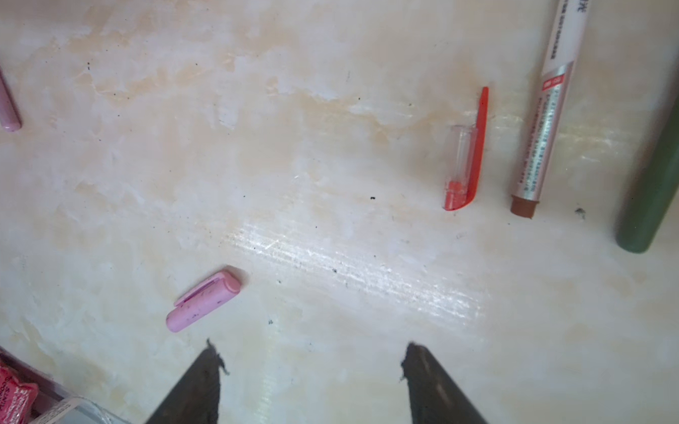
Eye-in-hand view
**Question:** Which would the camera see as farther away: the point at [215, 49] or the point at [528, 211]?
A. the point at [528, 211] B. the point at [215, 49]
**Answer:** B

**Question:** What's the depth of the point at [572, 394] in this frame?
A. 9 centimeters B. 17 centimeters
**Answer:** B

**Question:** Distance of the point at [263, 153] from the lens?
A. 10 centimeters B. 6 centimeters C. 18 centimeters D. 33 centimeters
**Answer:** C

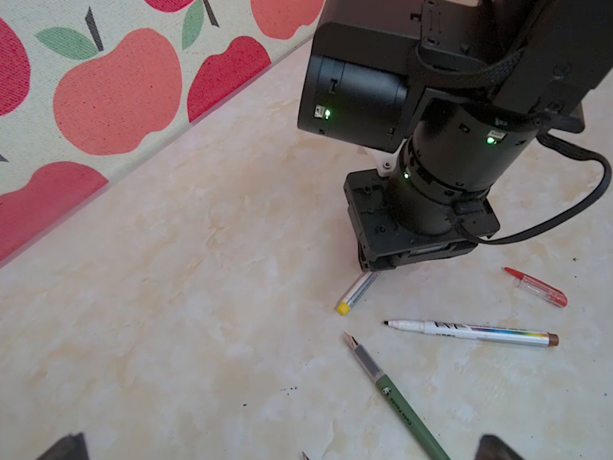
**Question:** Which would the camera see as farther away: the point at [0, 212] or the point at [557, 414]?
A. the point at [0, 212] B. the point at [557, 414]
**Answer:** A

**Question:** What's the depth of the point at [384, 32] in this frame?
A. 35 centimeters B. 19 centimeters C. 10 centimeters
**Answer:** B

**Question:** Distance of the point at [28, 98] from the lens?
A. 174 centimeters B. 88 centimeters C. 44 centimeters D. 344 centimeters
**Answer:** C

